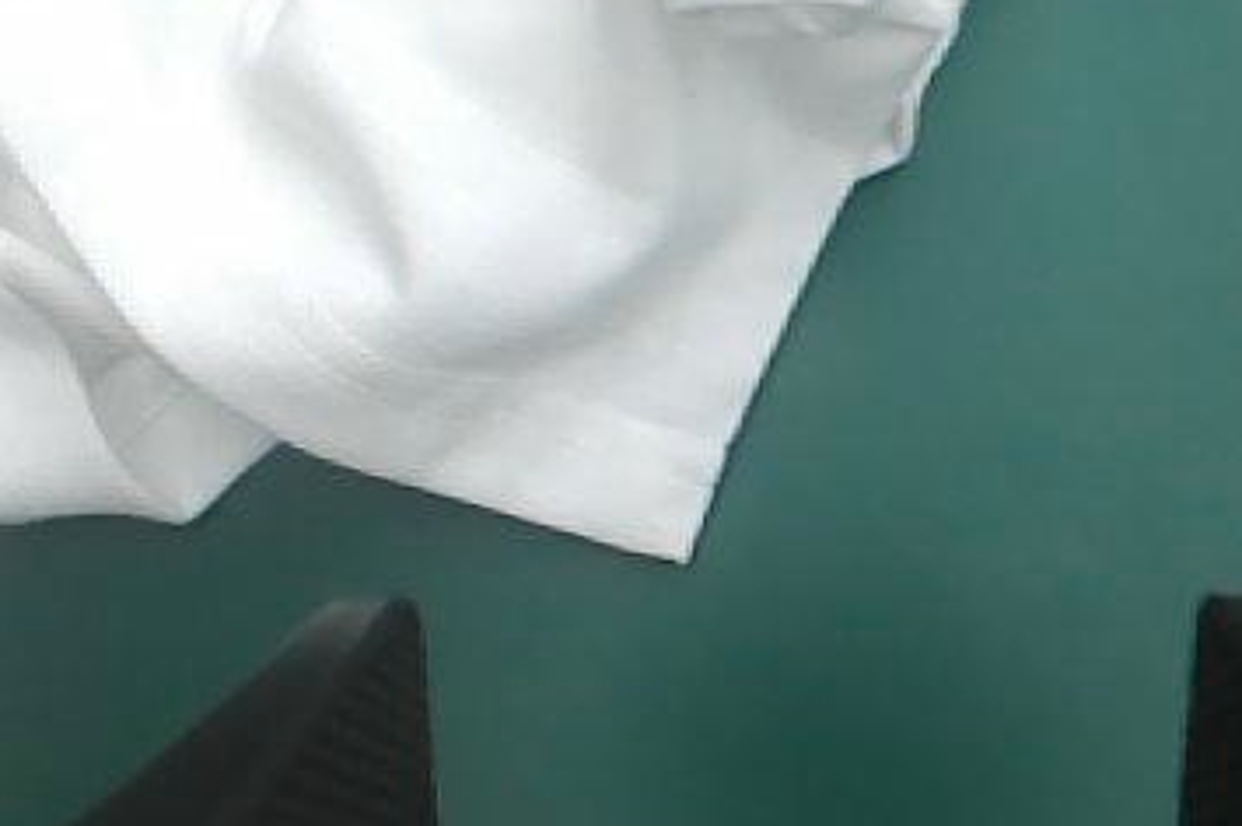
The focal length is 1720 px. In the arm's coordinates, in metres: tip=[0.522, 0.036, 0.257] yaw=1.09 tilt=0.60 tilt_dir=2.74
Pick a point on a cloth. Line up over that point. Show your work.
Cloth: at (435, 173)
Spot straight below the gripper: (832, 704)
Offset right in the image ≈ -0.061 m
Offset up in the image ≈ 0.078 m
Image right, in the arm's axes = (cos(yaw), sin(yaw)) = (cos(1.09), sin(1.09)) = (0.462, 0.887)
Image up, in the arm's axes = (-sin(yaw), cos(yaw)) = (-0.887, 0.462)
Move = offset right * image right + offset up * image up = -0.061 * (0.462, 0.887) + 0.078 * (-0.887, 0.462) = (-0.097, -0.018) m
Goal = tip + move = (0.522, 0.036) + (-0.097, -0.018) = (0.425, 0.018) m
Length of the move = sqrt((-0.097)^2 + (-0.018)^2) = 0.099 m
Lined up before the move (within 0.02 m)? 0.099 >= 0.02, so no
